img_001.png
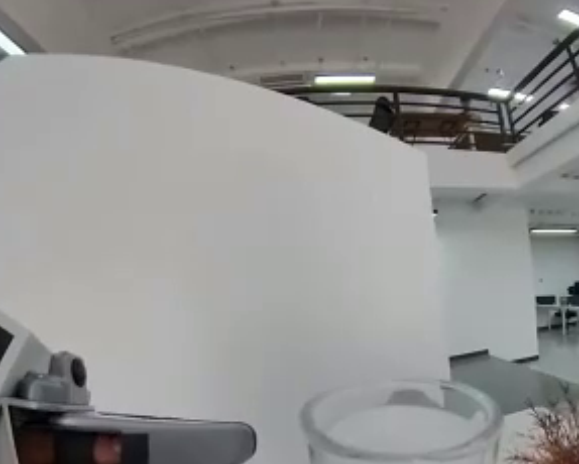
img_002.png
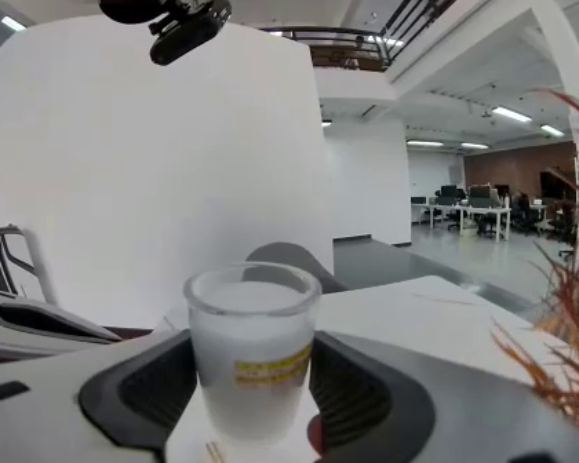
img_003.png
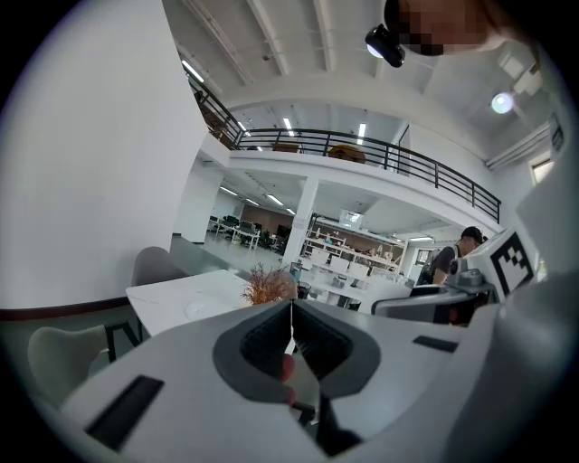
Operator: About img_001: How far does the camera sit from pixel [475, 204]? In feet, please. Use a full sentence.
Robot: Pixel [475, 204] is at a depth of 14.3 feet.
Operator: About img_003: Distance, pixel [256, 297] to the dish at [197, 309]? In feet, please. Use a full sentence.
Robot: Measured point to point, pixel [256, 297] and the dish at [197, 309] are 0.9 feet apart.
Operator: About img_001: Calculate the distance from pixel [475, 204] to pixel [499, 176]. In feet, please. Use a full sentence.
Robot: Pixel [475, 204] and pixel [499, 176] sit about 4.0 feet from each other.
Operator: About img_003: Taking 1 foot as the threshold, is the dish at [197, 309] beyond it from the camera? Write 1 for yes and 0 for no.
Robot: 1
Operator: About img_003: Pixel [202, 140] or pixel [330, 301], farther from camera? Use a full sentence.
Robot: As for pixel [202, 140] and pixel [330, 301], the farther away is pixel [330, 301].
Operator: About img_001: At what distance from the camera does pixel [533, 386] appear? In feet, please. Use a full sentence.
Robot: The image puts pixel [533, 386] at a depth of 7.2 feet.
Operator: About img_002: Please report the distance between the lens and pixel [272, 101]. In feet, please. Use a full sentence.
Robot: The camera depth at pixel [272, 101] is 3.8 feet.
